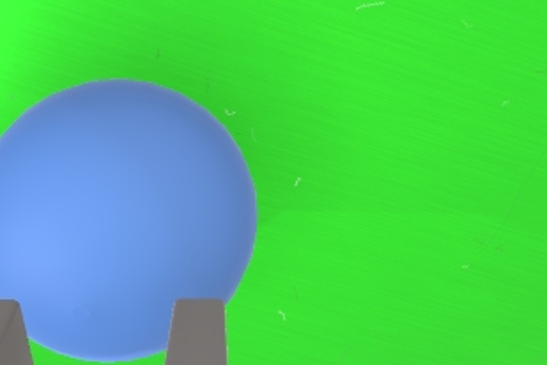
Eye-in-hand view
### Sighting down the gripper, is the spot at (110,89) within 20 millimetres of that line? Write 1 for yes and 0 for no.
0

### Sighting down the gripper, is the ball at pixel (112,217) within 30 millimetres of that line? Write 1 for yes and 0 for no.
1

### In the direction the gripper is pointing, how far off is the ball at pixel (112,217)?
1.3 centimetres

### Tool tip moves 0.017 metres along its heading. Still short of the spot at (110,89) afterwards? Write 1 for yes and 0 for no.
1

